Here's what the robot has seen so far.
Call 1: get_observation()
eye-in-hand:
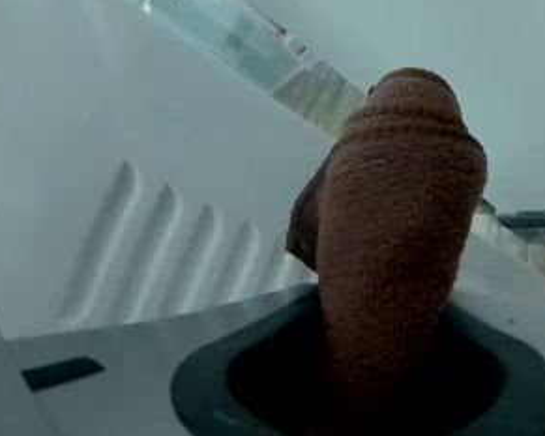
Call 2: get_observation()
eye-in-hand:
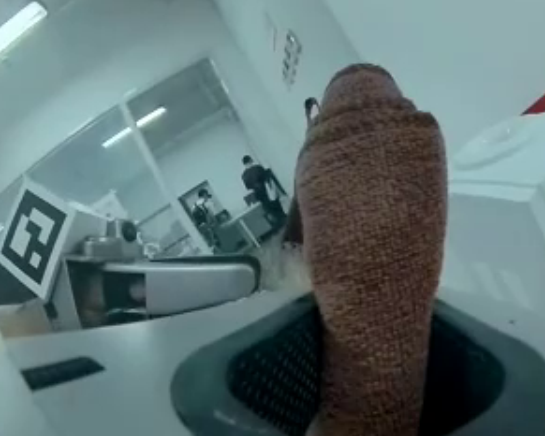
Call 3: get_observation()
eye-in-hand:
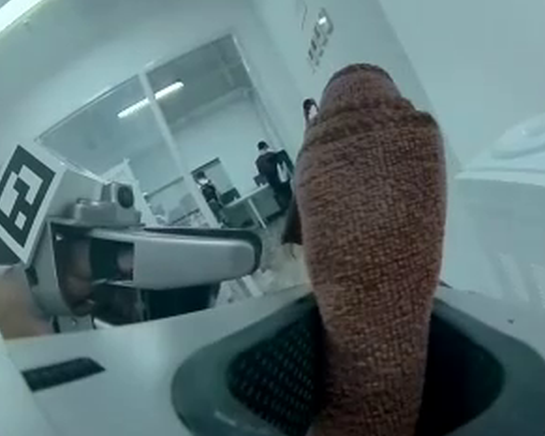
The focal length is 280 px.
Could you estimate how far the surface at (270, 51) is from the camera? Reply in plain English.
The range from the camera to the surface at (270, 51) is 229.0 cm.
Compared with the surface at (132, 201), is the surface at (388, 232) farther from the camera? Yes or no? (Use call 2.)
no
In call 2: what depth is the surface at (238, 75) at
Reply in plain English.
From where the picture was taken, the surface at (238, 75) is about 241.0 cm away.
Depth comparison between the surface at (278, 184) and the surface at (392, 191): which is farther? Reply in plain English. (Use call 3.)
Ranking the surface at (278, 184) and the surface at (392, 191) by depth, the farther comes out as the surface at (278, 184).
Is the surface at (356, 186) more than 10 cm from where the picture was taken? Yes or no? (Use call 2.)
no
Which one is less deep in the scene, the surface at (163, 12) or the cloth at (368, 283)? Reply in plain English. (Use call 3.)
Between the cloth at (368, 283) and the surface at (163, 12), the nearer to the camera turns out to be the cloth at (368, 283).
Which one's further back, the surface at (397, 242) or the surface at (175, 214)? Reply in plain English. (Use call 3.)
When the surface at (397, 242) and the surface at (175, 214) are compared by camera distance, the farther is the surface at (175, 214).
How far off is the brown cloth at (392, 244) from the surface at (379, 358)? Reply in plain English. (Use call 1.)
The distance separating the surface at (379, 358) and the brown cloth at (392, 244) is roughly 3.2 cm.
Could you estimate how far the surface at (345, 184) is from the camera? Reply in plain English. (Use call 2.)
From where the picture was taken, the surface at (345, 184) is about 6.7 cm away.
